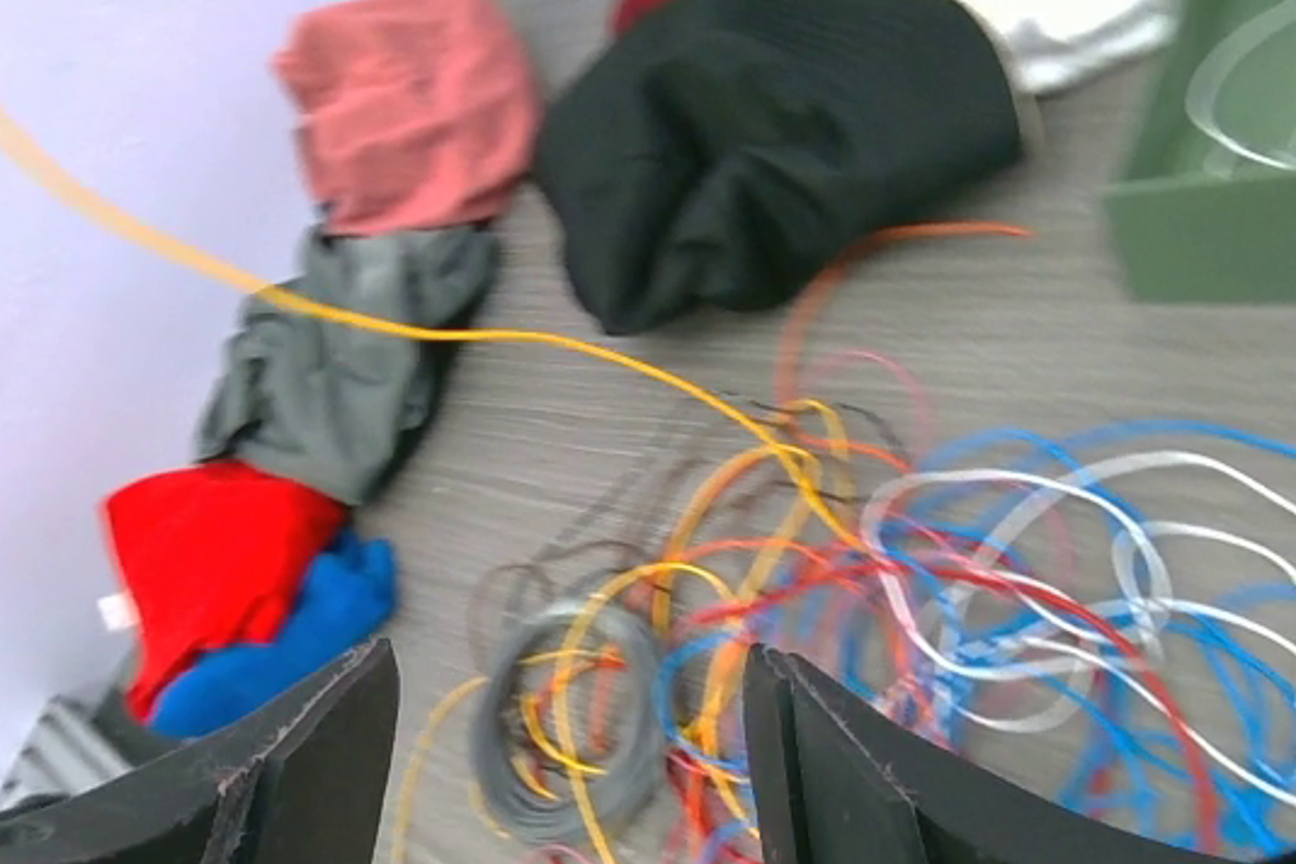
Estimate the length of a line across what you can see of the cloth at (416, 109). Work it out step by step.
Real span: about 17.2 cm
Edge pixels: (298, 142), (532, 78)
Span in the image = sqrt((532 - 298)^2 + (142 - 78)^2) = 243 px
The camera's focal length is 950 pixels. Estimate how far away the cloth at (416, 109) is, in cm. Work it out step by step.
Depth = focal length * real span / span in the image = 950 * 17.2 / 243 = 67.2 cm
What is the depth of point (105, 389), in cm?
75.6
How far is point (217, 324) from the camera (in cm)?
80.7
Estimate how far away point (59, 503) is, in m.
0.75
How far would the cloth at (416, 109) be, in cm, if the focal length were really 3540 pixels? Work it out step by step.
Depth = focal length * real span / span in the image = 3540 * 17.2 / 243 = 250.6 cm
